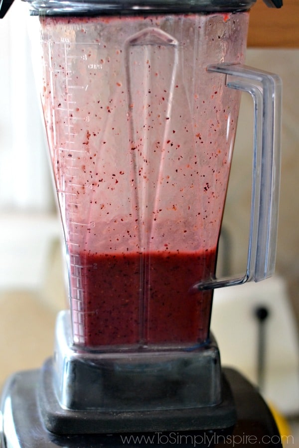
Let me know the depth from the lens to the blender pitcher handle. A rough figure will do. 622 mm
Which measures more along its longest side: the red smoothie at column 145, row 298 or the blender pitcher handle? The blender pitcher handle
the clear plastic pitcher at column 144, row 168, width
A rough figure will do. 160 mm
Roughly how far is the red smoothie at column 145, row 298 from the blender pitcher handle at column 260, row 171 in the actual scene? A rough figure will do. 130 mm
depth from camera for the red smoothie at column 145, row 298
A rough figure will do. 659 mm
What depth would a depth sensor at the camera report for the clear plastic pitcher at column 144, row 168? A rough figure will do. 631 mm
